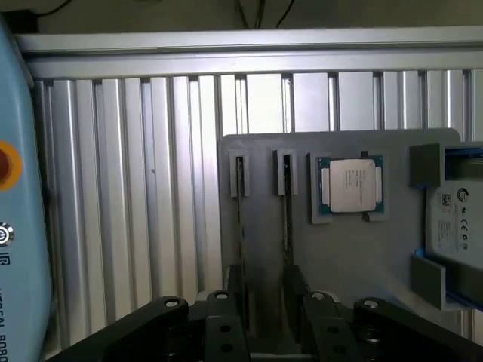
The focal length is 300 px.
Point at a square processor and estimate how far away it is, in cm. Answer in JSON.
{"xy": [355, 185], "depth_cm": 23.7}
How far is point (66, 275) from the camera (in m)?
0.252
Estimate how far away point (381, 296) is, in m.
0.255
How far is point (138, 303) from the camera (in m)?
0.256
